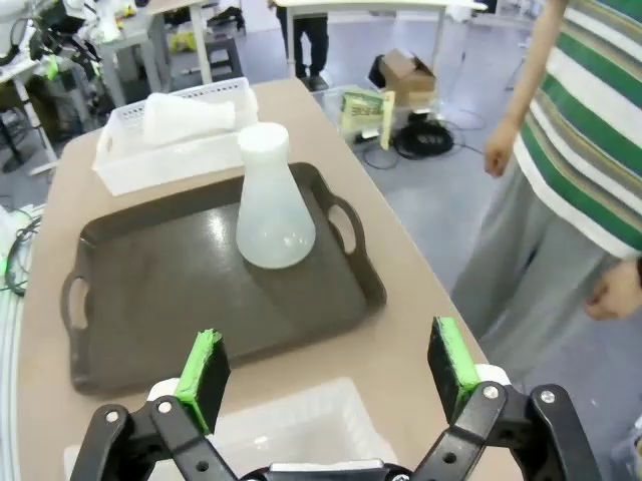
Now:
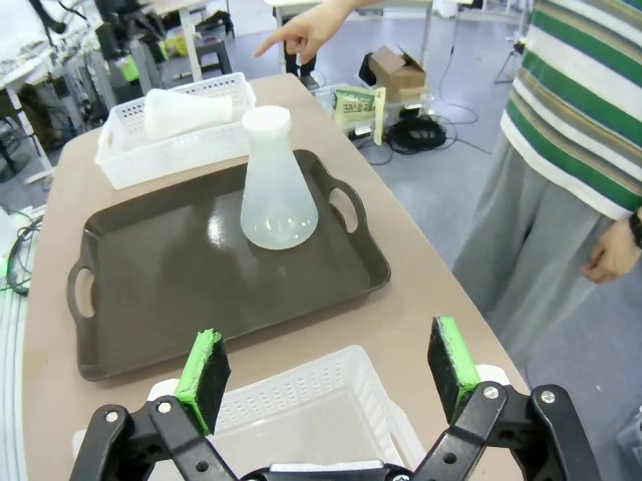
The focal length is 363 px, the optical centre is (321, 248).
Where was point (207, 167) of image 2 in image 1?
[206, 176]
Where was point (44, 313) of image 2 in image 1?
[39, 320]
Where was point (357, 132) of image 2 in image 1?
[364, 135]
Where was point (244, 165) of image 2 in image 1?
[242, 180]
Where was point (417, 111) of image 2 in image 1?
[426, 116]
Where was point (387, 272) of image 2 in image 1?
[383, 296]
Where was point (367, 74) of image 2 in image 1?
[377, 77]
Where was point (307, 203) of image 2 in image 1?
[304, 221]
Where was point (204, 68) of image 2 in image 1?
[213, 64]
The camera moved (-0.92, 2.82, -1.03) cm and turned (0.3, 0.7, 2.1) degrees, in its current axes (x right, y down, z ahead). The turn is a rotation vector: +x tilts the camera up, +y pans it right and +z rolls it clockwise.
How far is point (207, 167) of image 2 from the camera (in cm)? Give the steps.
Same point in image 1: (206, 176)
Lens distortion: too large to triangulate
Estimated depth ≈ 58.7 cm
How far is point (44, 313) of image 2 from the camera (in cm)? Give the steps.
Same point in image 1: (39, 320)
Lens distortion: too large to triangulate
Estimated depth ≈ 41.3 cm
